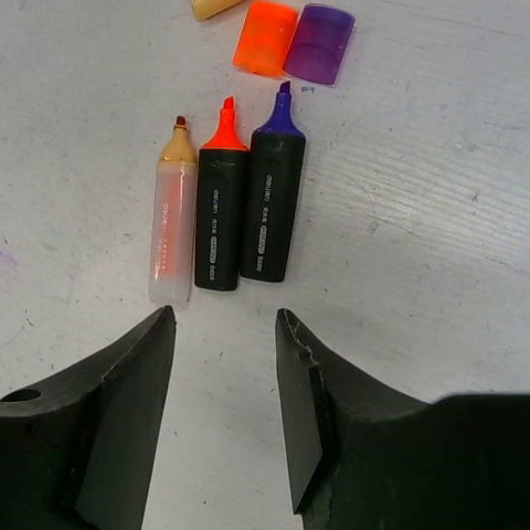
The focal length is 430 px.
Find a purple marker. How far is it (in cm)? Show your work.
Location: (277, 140)
Edges: (264, 281), (284, 82)
Size in pixels = √((284 − 264)² + (281 − 82)²) = 200 px
Actual size ≈ 9.8 cm
Depth = focal length × actual size ÷ size in pixels = 430 × 9.8 ÷ 200 = 21.1 cm
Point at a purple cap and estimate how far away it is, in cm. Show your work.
Location: (324, 30)
Edges: (295, 35), (344, 51)
Size in pixels = √((344 − 295)² + (51 − 35)²) = 52 px
Actual size ≈ 2.5 cm
Depth = focal length × actual size ÷ size in pixels = 430 × 2.5 ÷ 52 = 20.7 cm
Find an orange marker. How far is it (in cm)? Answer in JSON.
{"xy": [177, 170], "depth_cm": 22.9}
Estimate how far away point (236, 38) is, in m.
0.228
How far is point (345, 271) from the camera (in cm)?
21.9
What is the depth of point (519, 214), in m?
0.193
